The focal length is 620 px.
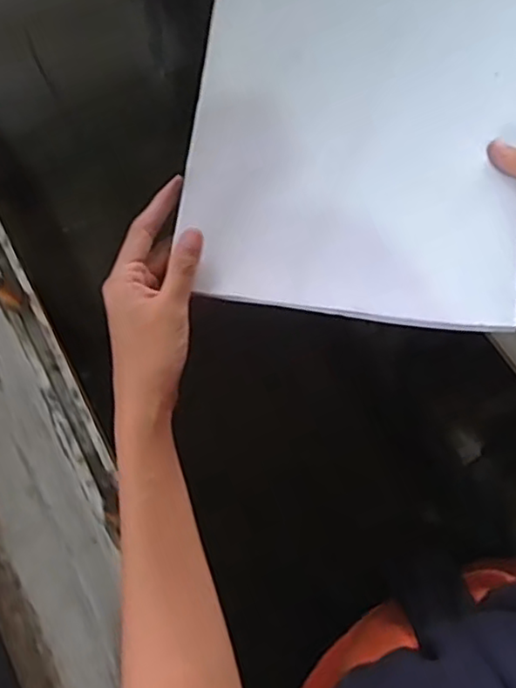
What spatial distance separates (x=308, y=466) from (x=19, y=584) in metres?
0.291

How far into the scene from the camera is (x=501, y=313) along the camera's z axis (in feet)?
1.218

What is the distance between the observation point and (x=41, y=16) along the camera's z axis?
115.6 centimetres

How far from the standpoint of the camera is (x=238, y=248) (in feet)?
1.300

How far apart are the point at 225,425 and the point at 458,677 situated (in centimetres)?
39.8

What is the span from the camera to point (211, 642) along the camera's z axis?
0.368 m

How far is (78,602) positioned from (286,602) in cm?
21.0

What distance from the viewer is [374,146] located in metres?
0.400

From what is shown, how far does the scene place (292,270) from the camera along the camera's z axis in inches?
15.64

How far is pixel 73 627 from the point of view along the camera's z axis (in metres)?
0.530

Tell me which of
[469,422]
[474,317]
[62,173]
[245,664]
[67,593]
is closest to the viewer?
[474,317]

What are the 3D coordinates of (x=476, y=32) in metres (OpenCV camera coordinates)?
(0.147, -0.209, 0.393)

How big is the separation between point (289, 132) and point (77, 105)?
105.2cm

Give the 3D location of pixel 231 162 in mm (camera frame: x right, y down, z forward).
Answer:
(-17, -119, 398)

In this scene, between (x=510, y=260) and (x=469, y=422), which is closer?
(x=510, y=260)

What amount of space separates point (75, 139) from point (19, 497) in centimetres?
99.4

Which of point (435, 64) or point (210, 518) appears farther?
point (210, 518)

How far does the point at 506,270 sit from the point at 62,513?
1.352ft

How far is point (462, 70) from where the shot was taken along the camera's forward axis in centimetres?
39.4

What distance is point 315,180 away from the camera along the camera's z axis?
40.3cm

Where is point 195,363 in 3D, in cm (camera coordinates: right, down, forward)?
(-6.3, 1.7, 64.6)

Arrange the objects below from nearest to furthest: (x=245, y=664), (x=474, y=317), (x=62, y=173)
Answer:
(x=474, y=317) → (x=245, y=664) → (x=62, y=173)
